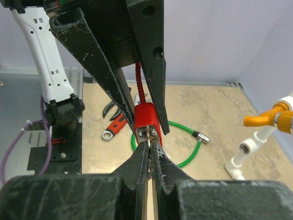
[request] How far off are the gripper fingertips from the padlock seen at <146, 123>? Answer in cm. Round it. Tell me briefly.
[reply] Straight-line range from the fingertips to the padlock seen at <146, 123>: 2 centimeters.
